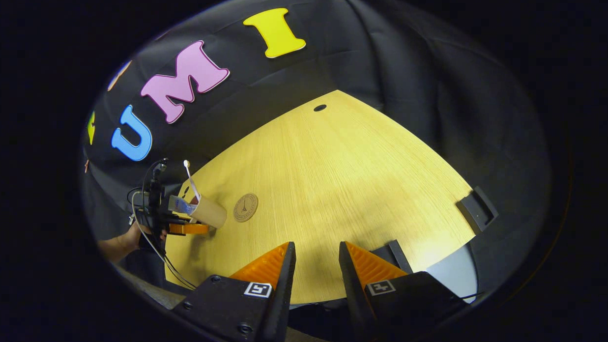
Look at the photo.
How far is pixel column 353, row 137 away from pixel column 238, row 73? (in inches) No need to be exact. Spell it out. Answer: Twenty inches.
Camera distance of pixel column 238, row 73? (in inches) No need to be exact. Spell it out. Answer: Eighteen inches.
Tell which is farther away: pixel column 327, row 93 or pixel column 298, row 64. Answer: Pixel column 327, row 93.
